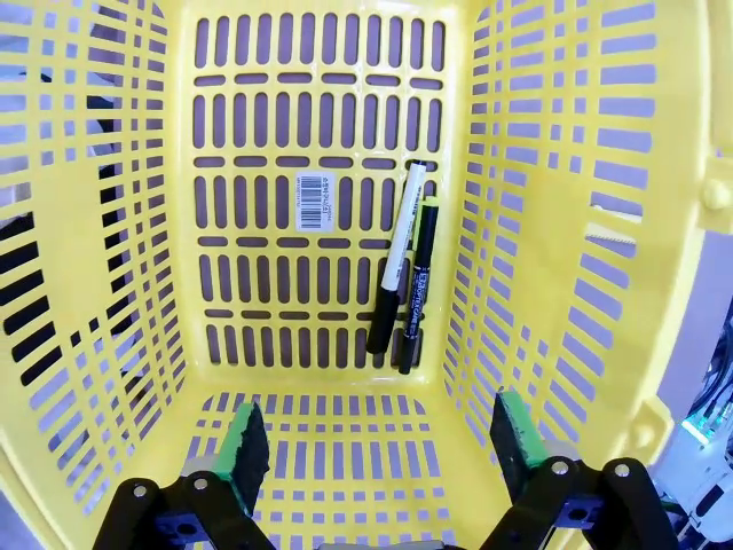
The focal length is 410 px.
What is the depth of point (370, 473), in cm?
24.4
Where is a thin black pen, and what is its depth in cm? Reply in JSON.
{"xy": [419, 288], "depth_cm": 28.9}
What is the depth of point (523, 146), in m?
0.190
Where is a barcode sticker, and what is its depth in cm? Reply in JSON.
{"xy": [315, 202], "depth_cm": 26.6}
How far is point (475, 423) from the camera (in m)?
0.258
